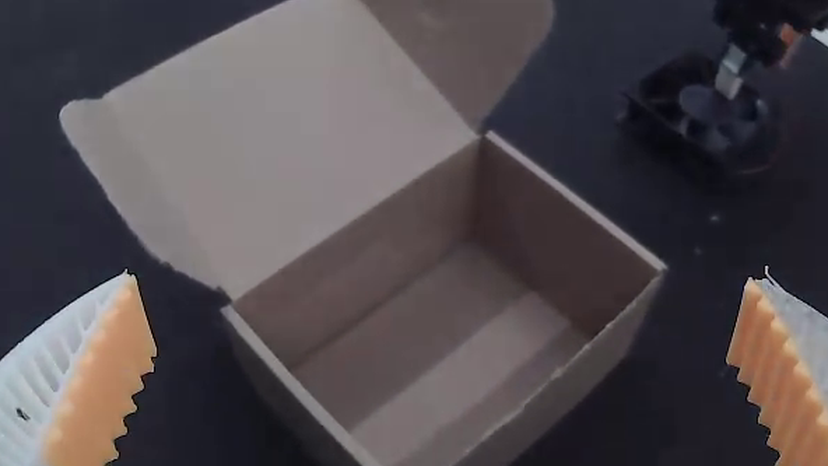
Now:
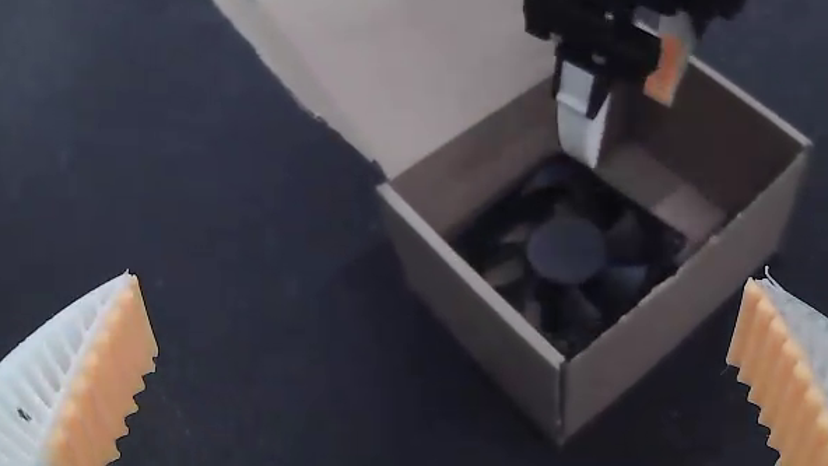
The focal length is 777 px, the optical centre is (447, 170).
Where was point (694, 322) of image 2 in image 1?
[540, 437]
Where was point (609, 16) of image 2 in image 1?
moved
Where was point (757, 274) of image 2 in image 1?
[606, 386]
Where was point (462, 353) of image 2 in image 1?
[309, 461]
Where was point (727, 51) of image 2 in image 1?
[585, 145]
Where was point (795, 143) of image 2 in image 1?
[649, 267]
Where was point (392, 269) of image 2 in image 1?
[238, 372]
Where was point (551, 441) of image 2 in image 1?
out of view
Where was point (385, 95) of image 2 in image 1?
[230, 212]
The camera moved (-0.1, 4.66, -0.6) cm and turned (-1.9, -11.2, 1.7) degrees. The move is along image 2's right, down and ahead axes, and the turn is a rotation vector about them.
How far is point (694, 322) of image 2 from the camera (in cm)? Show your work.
In image 1: (540, 437)
Lens distortion: too large to triangulate
Depth ≈ 37.6 cm
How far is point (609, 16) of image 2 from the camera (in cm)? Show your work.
In image 1: it moved, so can't triangulate
Depth ≈ 29.9 cm
